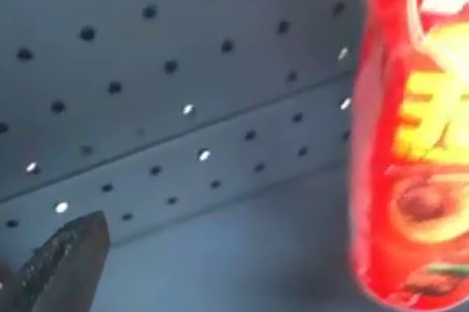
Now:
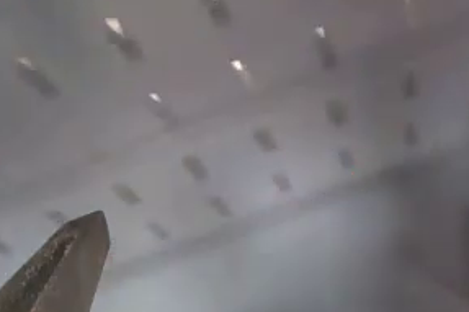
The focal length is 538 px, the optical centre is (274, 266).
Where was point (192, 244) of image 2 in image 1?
[150, 229]
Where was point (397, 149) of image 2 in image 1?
[295, 162]
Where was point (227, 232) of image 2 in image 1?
[177, 220]
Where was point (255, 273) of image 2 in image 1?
[198, 246]
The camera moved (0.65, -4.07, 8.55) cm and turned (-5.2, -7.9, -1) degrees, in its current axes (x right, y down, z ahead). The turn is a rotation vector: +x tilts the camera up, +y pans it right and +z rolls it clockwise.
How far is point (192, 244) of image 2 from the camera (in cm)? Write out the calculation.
In image 1: (150, 229)
Lens distortion: small
Without the rotation = (150, 229) rotated by (5.2, 7.9, 1) degrees = (226, 179)
Disparity in y = 179 - 244 = -65 px
Pixels from centre = 179 - 266 = -87 px
Depth = (focal length * move down - pixels from centre * move ahead) / disparity = (538 * (-4.07) - (-87) * 8.55) / (-65) = (-2189.66 - (-743.85)) / (-65) = -1445.81 / (-65) = 22.2 cm
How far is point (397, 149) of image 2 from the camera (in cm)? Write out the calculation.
In image 1: (295, 162)
Lens distortion: small
Without the rotation = (295, 162) rotated by (5.2, 7.9, 1) degrees = (374, 109)
Disparity in y = 109 - 149 = -40 px
Pixels from centre = 109 - 266 = -157 px
Depth = (focal length * move down - pixels from centre * move ahead) / disparity = (538 * (-4.07) - (-157) * 8.55) / (-40) = (-2189.66 - (-1342.35)) / (-40) = -847.31 / (-40) = 21.2 cm
